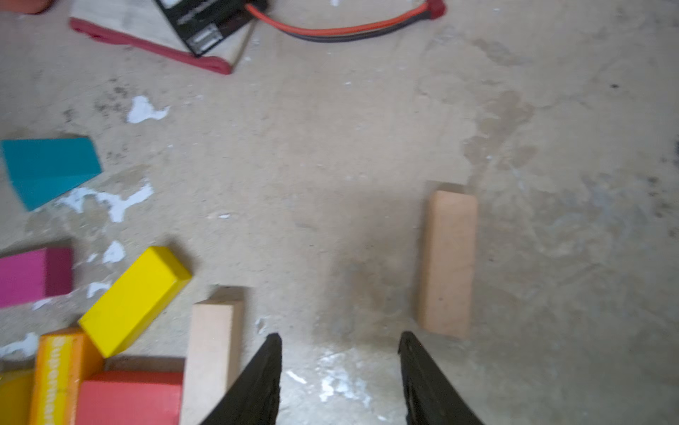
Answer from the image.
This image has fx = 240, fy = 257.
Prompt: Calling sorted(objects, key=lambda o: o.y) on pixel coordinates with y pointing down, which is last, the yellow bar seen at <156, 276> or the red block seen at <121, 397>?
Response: the red block

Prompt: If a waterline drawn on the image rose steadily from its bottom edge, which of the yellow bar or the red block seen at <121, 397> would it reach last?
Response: the yellow bar

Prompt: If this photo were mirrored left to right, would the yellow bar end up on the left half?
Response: no

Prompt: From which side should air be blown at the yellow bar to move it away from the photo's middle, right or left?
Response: right

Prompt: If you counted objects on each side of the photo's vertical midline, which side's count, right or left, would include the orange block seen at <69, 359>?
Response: left

